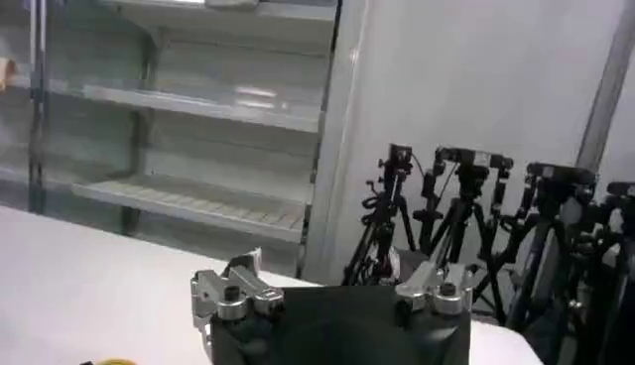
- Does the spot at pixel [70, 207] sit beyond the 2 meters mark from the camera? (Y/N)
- N
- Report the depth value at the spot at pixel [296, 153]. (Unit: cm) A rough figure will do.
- approximately 141 centimeters
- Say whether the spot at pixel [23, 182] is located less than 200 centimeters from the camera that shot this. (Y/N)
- Y
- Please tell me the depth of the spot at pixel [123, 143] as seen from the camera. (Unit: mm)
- approximately 1439 millimeters
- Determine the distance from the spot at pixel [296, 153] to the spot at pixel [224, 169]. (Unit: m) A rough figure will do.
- approximately 0.34 meters
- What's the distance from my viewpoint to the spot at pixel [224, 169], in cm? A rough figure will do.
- approximately 148 centimeters
